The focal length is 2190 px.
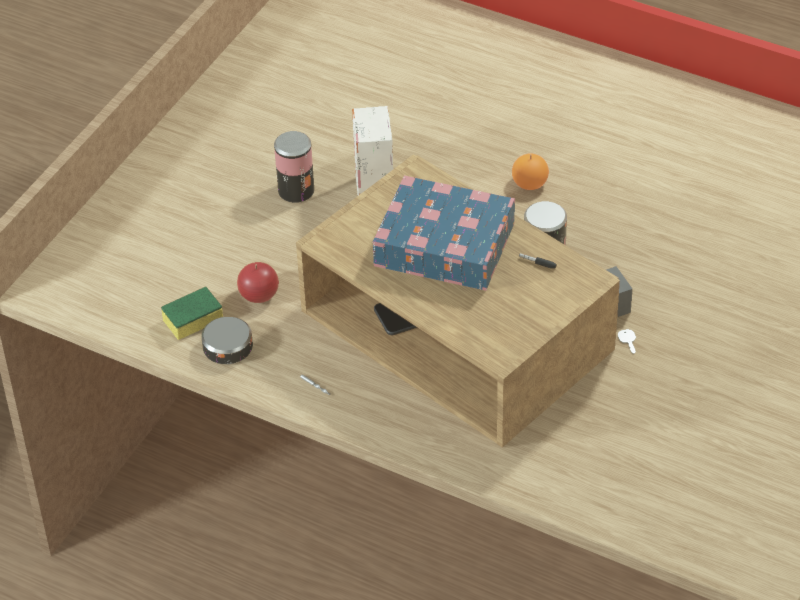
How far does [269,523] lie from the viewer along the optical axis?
435.3cm

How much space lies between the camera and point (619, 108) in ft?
13.471

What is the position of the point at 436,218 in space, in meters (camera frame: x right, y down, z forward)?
(0.060, -0.134, 3.591)

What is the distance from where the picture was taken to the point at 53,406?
4112 mm

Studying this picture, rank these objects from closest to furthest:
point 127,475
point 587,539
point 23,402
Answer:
1. point 587,539
2. point 23,402
3. point 127,475

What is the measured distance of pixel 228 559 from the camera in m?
4.294

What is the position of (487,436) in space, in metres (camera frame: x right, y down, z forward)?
(0.142, 0.222, 3.558)

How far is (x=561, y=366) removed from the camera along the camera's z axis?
11.680 ft

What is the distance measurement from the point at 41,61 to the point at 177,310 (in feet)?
5.928

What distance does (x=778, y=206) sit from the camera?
3.914m

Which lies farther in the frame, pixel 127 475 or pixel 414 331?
pixel 127 475

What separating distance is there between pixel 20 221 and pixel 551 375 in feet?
3.164

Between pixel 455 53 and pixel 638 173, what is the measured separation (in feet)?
1.564

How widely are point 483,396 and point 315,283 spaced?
0.361 metres

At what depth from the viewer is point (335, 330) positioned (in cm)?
371.9

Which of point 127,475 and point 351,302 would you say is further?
point 127,475

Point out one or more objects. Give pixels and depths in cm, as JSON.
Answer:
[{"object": "sponge", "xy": [191, 312], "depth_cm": 372.1}, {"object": "box", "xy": [444, 232], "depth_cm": 356.8}]

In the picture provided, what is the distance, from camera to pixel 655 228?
3.883 metres
